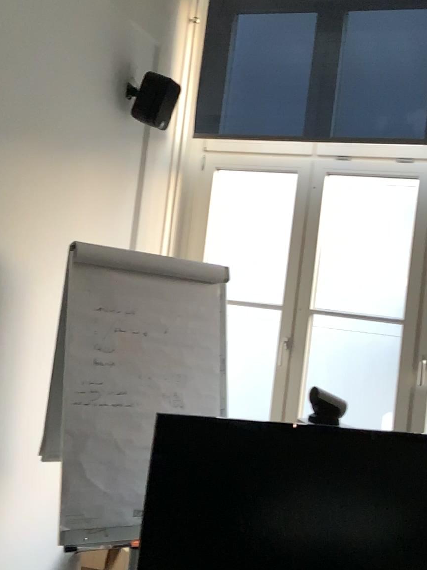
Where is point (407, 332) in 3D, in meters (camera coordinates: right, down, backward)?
(0.96, 0.23, -3.90)

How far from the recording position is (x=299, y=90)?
13.7 feet

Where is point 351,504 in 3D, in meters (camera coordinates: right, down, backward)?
(0.48, 0.76, -2.78)

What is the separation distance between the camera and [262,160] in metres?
4.21

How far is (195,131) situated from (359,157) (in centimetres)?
90

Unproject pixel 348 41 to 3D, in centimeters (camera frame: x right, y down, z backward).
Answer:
(71, -127, -411)

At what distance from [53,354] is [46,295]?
27 centimetres

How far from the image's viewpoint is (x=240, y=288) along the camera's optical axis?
440cm

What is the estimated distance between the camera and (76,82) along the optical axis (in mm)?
3241

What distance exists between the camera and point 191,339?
3.18 metres

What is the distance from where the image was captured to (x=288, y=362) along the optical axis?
13.8 feet

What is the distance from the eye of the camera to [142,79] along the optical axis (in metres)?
3.66

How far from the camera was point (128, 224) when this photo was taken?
3754mm

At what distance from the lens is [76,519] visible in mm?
2942

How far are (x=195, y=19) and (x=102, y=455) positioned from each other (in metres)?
2.36

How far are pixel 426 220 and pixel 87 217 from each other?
1.65m
